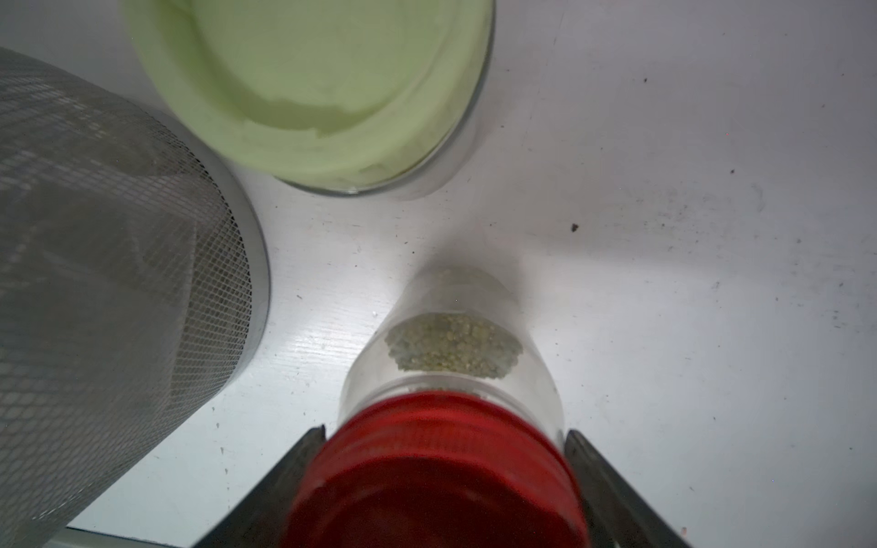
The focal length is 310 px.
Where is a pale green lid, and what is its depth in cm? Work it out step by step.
Position in the image: (324, 90)
Endpoints: (161, 95), (471, 95)
Span in the image = 471 - 161 = 310 px
Actual span: about 6.8 cm
Depth = focal length * actual span / span in the image = 310 * 6.8 / 310 = 6.8 cm
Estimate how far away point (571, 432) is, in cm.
8.9
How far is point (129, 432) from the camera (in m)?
0.126
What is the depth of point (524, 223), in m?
0.175
